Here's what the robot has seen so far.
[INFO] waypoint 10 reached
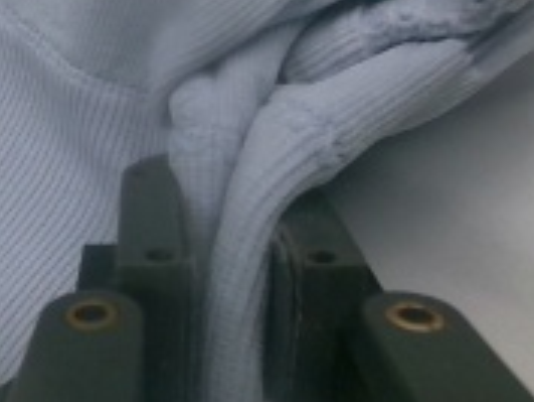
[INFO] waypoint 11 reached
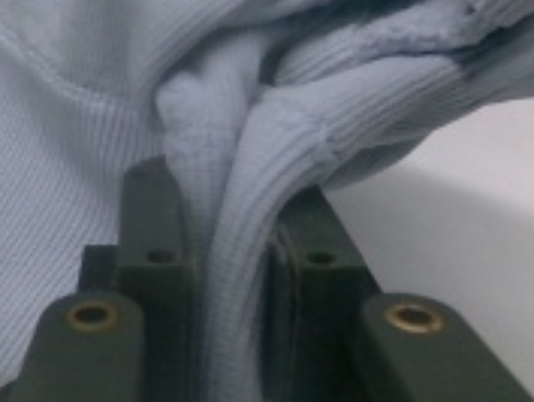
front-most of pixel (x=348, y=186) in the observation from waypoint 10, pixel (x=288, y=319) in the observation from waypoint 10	pixel (x=288, y=319) in the observation from waypoint 10
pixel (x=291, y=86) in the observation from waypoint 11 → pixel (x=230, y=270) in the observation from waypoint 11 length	2.8 cm
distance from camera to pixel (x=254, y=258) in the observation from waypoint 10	8.8 cm
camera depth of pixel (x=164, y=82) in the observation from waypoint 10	10.1 cm
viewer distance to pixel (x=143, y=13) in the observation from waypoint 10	10.2 cm
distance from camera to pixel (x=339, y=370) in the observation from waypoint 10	8.1 cm
